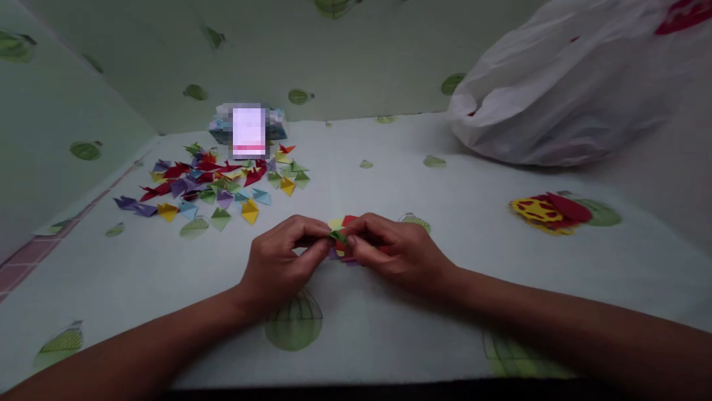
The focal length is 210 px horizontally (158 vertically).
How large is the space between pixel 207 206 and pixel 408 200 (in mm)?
353

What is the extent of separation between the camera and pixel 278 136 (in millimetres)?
475

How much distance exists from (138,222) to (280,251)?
32.5 cm

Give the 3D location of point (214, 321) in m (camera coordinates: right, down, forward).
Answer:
(-0.125, 0.141, 0.172)

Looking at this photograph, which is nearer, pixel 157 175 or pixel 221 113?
pixel 157 175

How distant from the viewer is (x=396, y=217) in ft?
1.10

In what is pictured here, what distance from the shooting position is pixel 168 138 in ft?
1.62

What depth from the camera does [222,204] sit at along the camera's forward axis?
1.105 ft

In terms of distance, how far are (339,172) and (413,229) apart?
0.25 meters

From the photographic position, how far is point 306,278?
195mm

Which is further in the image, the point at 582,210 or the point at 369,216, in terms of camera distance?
the point at 582,210

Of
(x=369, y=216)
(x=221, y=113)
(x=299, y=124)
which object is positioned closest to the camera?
(x=369, y=216)

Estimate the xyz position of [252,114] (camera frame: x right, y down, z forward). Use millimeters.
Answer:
(-254, -283, 459)

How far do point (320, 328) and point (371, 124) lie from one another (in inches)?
21.58

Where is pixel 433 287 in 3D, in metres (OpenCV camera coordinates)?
(0.063, 0.097, 0.191)

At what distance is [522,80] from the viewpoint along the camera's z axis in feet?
1.21

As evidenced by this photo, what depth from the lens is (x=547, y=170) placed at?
42.7 cm

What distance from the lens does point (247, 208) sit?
0.32 metres

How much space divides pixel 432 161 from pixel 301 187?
0.895 feet

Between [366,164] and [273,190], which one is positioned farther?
[366,164]

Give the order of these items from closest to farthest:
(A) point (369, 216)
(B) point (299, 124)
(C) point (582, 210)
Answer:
1. (A) point (369, 216)
2. (C) point (582, 210)
3. (B) point (299, 124)

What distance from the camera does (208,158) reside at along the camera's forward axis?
0.41 meters

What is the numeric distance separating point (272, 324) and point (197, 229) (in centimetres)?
21.5
